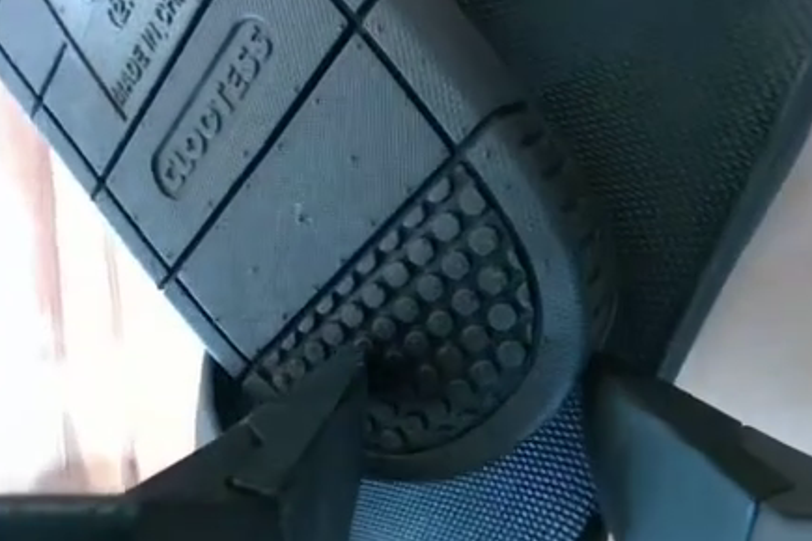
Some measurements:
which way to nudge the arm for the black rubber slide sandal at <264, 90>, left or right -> Left.
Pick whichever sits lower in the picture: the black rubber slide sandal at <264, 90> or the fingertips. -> The fingertips.
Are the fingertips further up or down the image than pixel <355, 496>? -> Up.
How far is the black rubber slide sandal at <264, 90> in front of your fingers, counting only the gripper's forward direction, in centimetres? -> Around 1.2 centimetres.
